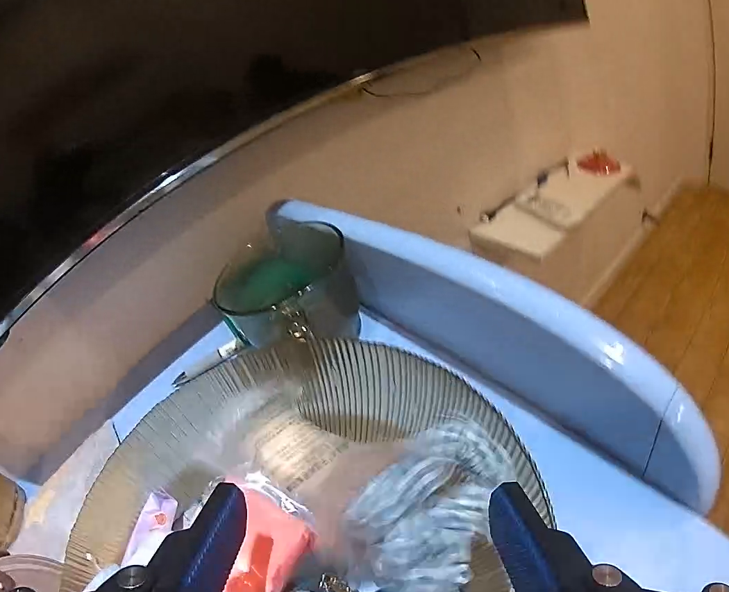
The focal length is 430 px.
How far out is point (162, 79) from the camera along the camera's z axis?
0.868 feet

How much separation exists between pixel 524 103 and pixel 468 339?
0.605 metres

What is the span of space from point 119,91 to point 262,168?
210 millimetres

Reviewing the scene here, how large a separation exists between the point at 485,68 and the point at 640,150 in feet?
2.863

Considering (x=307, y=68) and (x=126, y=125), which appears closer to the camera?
(x=126, y=125)

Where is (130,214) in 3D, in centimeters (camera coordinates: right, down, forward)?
(-17.3, -6.8, 28.4)

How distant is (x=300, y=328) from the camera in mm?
277

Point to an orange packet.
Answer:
[266,564]

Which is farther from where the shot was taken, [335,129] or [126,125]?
[335,129]

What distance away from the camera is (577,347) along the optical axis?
196 mm

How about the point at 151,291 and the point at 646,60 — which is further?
the point at 646,60

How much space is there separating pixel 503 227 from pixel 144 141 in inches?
22.92

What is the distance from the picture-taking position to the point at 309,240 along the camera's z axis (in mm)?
359

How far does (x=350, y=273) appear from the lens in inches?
12.21

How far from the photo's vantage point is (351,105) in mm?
485

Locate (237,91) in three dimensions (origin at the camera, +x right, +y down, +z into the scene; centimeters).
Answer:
(-9.9, -16.7, 30.4)

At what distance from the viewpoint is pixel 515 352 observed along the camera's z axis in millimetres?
240

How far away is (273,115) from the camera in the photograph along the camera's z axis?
0.331 meters

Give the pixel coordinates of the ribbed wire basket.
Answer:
(409, 373)

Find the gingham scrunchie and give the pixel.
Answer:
(416,529)
